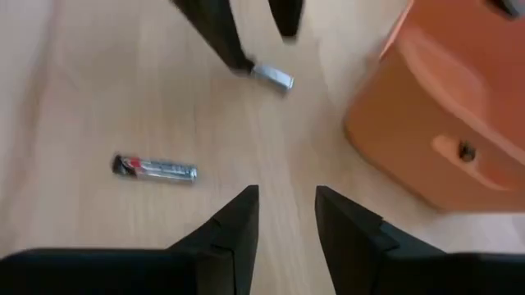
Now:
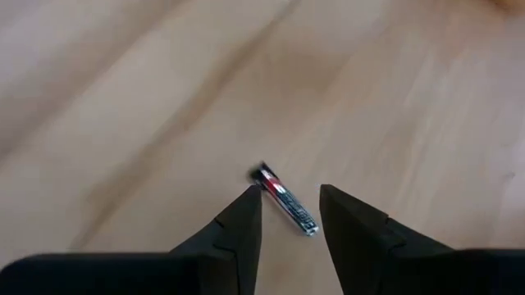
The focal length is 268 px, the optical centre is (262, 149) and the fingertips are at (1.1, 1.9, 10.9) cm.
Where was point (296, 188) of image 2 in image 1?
[162, 153]
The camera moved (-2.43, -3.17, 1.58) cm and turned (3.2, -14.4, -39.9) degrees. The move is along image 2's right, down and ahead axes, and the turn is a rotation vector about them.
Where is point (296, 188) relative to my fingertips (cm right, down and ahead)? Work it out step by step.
Match in image 1: (162, 153)
Lens distortion: small
Corrected for the turn = (162, 153) rotated by (-3.2, 14.4, 39.9) degrees = (243, 127)
Shift in y = 127 - 188 = -61 px
Pixels from centre = 127 - 149 = -22 px
Depth = (focal length × move down - pixels from centre × move ahead) / shift = (268 × (-3.17) - (-22) × 1.58) / (-61) = (-849.56 - (-34.76)) / (-61) = -814.8 / (-61) = 13.4 cm
Right of the camera = (x - centre x) × depth / focal length = (296 - 262) × 13.4 / 268 = 1.7 cm
Down from the camera = (y - centre y) × depth / focal length = (188 - 149) × 13.4 / 268 = 2.0 cm
From the fingertips = (right, down, depth) - fingertips = (1.7, 2.0, 13.4) - (1.1, 1.9, 10.9) = (0.6, 0.1, 2.5) cm
Is that point where the fingertips would close? no
